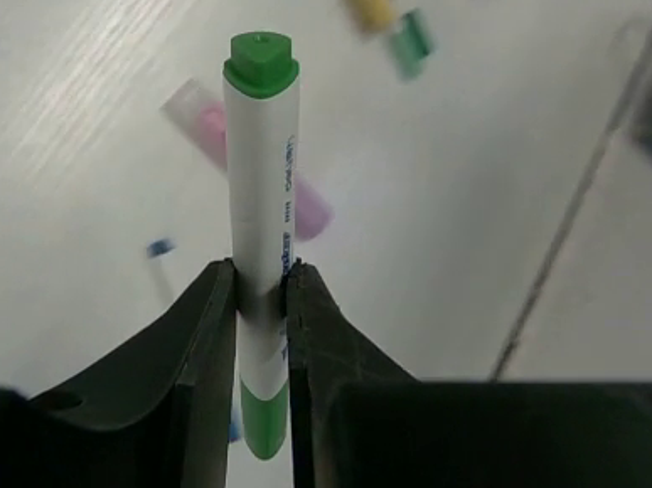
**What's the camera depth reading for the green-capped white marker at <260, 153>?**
The green-capped white marker at <260, 153> lies at roughly 111 millimetres from the camera.

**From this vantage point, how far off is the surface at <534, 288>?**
The depth of the surface at <534, 288> is 482 millimetres.

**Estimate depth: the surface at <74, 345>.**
By my estimate, the surface at <74, 345> is 347 millimetres from the camera.

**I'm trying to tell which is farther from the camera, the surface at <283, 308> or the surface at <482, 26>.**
As for the surface at <283, 308> and the surface at <482, 26>, the farther away is the surface at <482, 26>.

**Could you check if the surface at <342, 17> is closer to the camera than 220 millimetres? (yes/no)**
no

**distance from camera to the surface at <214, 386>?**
Measured from the camera, the surface at <214, 386> is 104 millimetres away.

